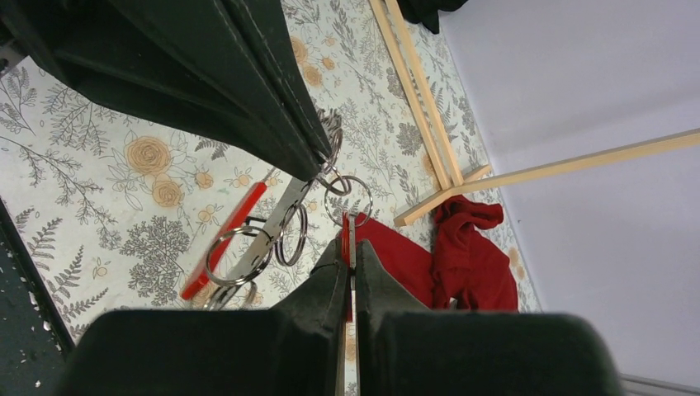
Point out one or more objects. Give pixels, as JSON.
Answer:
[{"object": "red strip", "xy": [237, 219]}]

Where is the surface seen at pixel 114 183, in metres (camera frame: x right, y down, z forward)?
(-0.223, -0.017, 0.330)

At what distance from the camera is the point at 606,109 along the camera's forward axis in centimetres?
57.7

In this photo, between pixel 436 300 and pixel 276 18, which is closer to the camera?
pixel 276 18

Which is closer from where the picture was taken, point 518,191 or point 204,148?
point 204,148

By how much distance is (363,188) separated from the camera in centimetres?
51.4

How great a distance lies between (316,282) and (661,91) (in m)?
0.657

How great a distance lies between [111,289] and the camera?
316 millimetres

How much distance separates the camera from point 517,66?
65.0 cm

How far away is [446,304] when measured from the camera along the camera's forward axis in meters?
0.536

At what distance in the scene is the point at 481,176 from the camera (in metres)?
0.667

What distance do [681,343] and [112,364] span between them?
0.878 metres

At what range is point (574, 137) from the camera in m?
0.627

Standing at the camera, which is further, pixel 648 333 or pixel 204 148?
pixel 648 333

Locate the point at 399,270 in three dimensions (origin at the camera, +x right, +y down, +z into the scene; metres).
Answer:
(0.066, 0.098, 0.515)

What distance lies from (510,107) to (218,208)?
0.574 metres

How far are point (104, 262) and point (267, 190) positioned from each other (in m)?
0.175

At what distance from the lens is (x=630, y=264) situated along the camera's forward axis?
637mm
